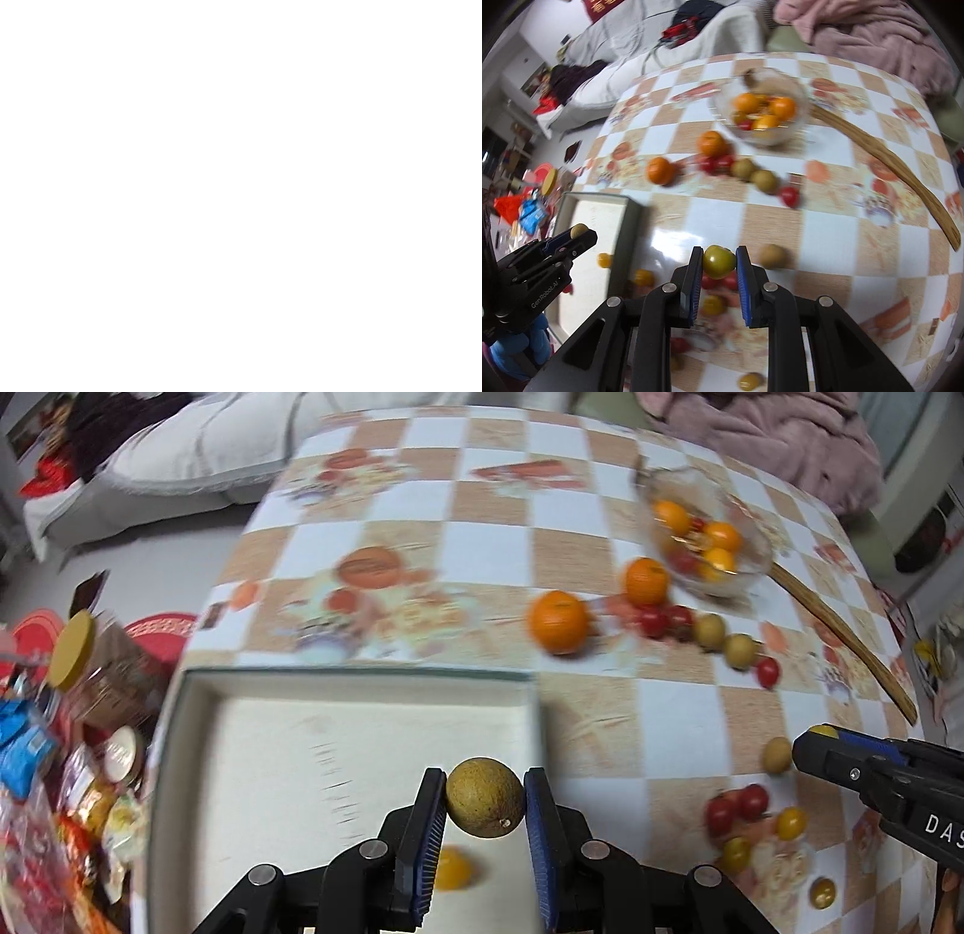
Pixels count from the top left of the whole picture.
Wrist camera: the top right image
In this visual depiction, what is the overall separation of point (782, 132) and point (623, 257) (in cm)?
24.6

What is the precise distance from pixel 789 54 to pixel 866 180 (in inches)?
12.24

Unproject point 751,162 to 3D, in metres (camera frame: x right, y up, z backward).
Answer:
(0.036, 0.048, -0.199)

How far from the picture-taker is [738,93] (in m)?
0.241

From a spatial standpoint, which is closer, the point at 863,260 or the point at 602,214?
the point at 863,260

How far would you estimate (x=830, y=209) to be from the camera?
17.6cm

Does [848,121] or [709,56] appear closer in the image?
[848,121]

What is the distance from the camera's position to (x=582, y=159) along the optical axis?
1.384 meters

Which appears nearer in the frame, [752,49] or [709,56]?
[752,49]

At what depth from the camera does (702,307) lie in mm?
180

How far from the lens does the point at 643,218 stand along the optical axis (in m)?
0.241

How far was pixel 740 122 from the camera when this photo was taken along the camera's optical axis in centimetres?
22.5

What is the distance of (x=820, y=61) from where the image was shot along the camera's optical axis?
0.814ft

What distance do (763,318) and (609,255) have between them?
238 millimetres

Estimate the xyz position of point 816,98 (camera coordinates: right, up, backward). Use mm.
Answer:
(157, 173, -232)

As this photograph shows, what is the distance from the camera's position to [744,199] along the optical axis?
209 mm

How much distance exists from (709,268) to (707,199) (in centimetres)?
12.2

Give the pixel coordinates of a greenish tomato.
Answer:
(719,261)
